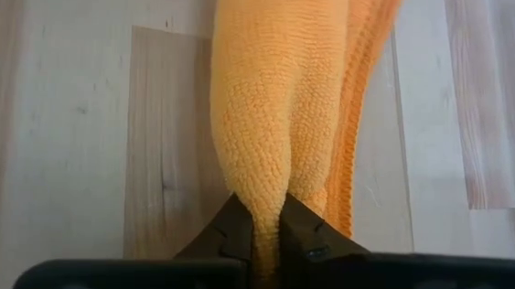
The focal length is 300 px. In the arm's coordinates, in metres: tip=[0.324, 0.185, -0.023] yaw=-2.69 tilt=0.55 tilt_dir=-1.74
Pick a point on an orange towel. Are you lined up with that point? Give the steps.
Orange towel: at (303, 29)
Going straight down, the gripper lands at: (252, 197)
Error right in the picture ≈ 0.011 m
Error up in the picture ≈ 0.057 m
Picture right, in the arm's axes = (cos(yaw), sin(yaw)) = (cos(-2.69), sin(-2.69)) = (-0.900, -0.436)
Picture up, in the arm's axes = (-sin(yaw), cos(yaw)) = (0.436, -0.900)
Move = error right × picture right + error up × picture up = 0.011 × (-0.900, -0.436) + 0.057 × (0.436, -0.900) = (0.015, -0.056) m
Target = tip + move = (0.324, 0.185) + (0.015, -0.056) = (0.339, 0.129) m
Distance to move = √(0.015² + (-0.056)²) = 0.058 m
Lined up (within 0.02 m)? 0.058 ≥ 0.02, so no
